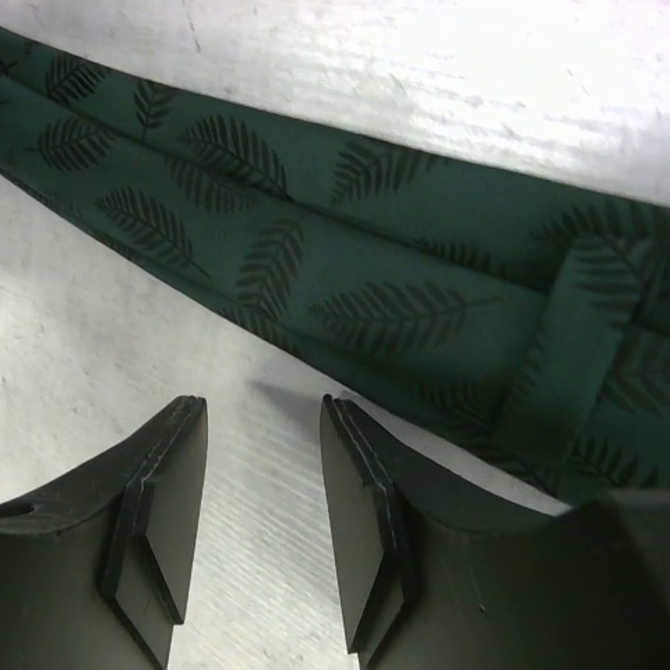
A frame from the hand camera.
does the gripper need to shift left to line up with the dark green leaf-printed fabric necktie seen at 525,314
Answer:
nope
